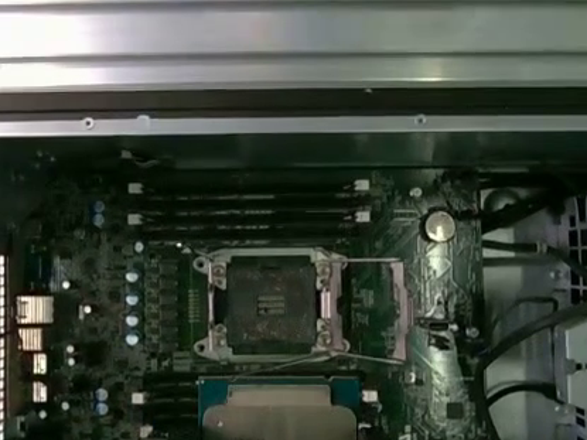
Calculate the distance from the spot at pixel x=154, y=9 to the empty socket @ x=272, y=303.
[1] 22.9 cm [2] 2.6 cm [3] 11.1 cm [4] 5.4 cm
1

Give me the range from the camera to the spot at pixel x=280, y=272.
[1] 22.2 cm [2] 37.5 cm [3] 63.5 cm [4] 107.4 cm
2

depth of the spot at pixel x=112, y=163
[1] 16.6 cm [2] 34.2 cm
2

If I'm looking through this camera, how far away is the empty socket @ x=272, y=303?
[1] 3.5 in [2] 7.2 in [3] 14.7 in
3

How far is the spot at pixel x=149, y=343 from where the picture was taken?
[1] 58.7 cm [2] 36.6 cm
2

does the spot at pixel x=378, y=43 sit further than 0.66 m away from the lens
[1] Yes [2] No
2

